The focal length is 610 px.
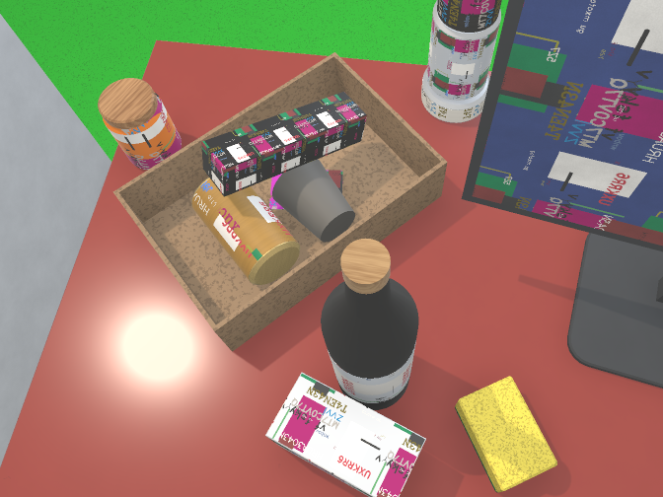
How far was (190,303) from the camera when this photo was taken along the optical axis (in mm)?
687

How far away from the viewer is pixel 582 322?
0.630 meters

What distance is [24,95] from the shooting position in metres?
0.948

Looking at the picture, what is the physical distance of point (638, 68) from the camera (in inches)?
14.07

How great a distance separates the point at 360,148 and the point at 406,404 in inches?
12.45

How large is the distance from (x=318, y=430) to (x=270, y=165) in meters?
0.268

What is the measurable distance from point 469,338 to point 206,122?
42.6 centimetres

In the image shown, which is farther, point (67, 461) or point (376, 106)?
point (376, 106)

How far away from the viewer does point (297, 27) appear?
172.8 centimetres

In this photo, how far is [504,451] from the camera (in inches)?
22.02

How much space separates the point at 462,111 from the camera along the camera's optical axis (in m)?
0.734

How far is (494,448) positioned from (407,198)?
0.269 metres

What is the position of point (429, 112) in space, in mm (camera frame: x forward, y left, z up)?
(763, -125, 172)

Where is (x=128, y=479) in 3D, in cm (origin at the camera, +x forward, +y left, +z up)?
(61.4, 20.0, -22.9)

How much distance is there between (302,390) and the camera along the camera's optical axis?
55.9cm
